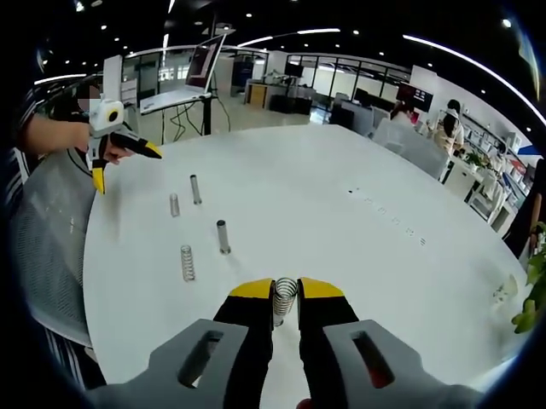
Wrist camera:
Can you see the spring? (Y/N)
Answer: Y
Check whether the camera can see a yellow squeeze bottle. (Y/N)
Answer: N
